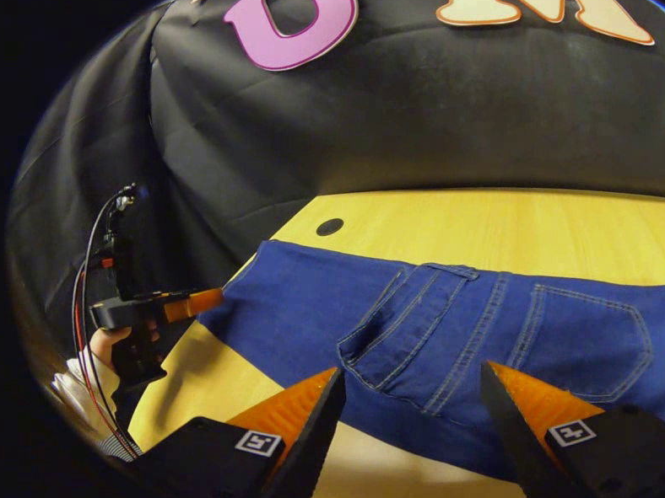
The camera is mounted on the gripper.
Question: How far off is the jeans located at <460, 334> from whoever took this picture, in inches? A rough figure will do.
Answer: 7 in.

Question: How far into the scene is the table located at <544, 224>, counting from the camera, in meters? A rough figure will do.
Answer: 0.29 m.

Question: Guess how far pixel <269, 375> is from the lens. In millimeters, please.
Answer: 274 mm.

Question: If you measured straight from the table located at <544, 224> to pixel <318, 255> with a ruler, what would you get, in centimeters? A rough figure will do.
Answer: 35 cm.

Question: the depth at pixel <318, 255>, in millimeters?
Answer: 425 mm.

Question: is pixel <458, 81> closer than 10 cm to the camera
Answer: No.

